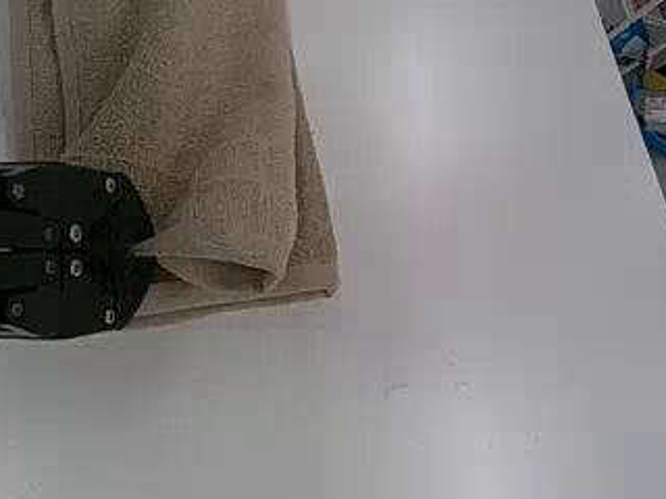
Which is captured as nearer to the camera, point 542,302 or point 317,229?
point 317,229

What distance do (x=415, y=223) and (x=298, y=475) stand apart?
0.174 m

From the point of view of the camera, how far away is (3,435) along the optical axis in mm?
189

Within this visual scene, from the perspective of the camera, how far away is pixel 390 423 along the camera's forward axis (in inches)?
10.41

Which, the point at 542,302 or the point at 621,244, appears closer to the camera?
the point at 542,302

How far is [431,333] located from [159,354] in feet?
0.546

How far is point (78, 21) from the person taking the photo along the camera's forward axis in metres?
0.234

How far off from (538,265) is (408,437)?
6.65 inches

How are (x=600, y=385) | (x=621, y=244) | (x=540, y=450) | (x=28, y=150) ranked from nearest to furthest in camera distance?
1. (x=28, y=150)
2. (x=540, y=450)
3. (x=600, y=385)
4. (x=621, y=244)

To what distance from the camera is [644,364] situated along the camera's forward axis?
36.2 centimetres

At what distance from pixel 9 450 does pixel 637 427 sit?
1.297ft

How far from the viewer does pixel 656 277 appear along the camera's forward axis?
15.78 inches

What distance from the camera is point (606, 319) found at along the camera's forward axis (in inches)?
14.21

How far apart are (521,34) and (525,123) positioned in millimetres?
102

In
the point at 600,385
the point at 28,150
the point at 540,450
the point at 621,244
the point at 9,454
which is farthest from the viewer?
the point at 621,244

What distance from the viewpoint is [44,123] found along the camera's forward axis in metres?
0.229

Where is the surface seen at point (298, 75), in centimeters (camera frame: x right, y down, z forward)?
(-2.4, -12.1, 31.2)

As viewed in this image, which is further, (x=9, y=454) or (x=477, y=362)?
(x=477, y=362)

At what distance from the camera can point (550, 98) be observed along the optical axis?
1.367ft

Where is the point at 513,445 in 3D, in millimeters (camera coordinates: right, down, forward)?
(114, 125, 293)

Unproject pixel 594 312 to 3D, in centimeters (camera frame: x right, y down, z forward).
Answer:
(20.0, 4.9, 35.7)

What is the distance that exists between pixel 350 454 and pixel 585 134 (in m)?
0.355

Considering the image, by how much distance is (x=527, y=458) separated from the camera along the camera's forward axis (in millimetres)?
294
